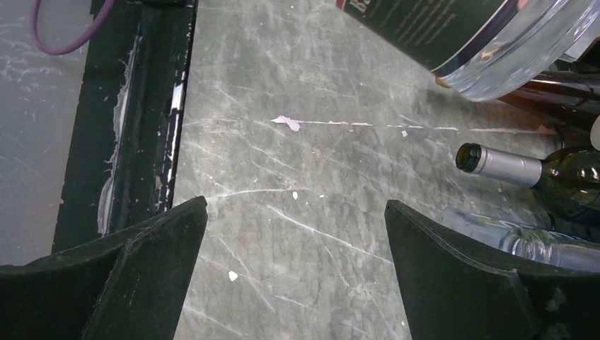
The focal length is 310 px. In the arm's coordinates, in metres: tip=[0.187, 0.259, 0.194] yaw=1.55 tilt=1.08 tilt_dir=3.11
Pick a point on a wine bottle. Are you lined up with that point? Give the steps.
Wine bottle: pixel (561, 176)
Where the gripper would land if lowered vertically: (299, 221)
Error right in the picture ≈ 0.241 m
Error up in the picture ≈ 0.037 m
Picture right, in the arm's axes = (cos(yaw), sin(yaw)) = (cos(1.55), sin(1.55)) = (0.021, 1.000)
Picture up, in the arm's axes = (-sin(yaw), cos(yaw)) = (-1.000, 0.021)
Move = error right * picture right + error up * picture up = 0.241 * (0.021, 1.000) + 0.037 * (-1.000, 0.021) = (-0.032, 0.242) m
Target = tip + move = (0.187, 0.259) + (-0.032, 0.242) = (0.155, 0.501) m
Length of the move = sqrt((-0.032)^2 + 0.242^2) = 0.244 m
Lined up (within 0.02 m)? 0.244 >= 0.02, so no
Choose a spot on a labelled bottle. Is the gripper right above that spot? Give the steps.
Labelled bottle: pixel (486, 42)
Where the gripper would land if lowered vertically: (299, 221)
Error right in the picture ≈ 0.101 m
Error up in the picture ≈ 0.084 m
Picture right, in the arm's axes = (cos(yaw), sin(yaw)) = (cos(1.55), sin(1.55)) = (0.021, 1.000)
Picture up, in the arm's axes = (-sin(yaw), cos(yaw)) = (-1.000, 0.021)
Move = error right * picture right + error up * picture up = 0.101 * (0.021, 1.000) + 0.084 * (-1.000, 0.021) = (-0.082, 0.103) m
Target = tip + move = (0.187, 0.259) + (-0.082, 0.103) = (0.105, 0.362) m
Length of the move = sqrt((-0.082)^2 + 0.103^2) = 0.132 m
Lined up (within 0.02 m)? 0.132 >= 0.02, so no
